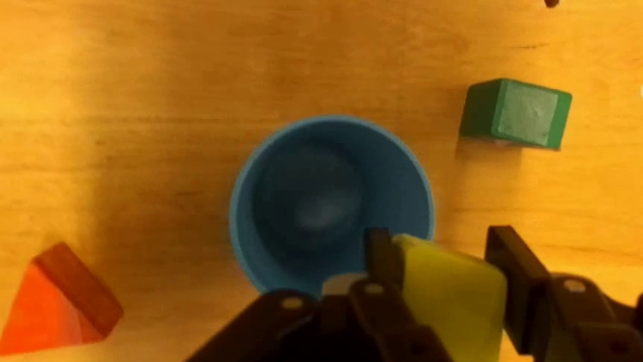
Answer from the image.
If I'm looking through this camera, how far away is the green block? The green block sits about 11.0 in away.
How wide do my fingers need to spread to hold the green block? I'd say 1.2 in.
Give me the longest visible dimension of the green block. It measures roughly 2.2 in.
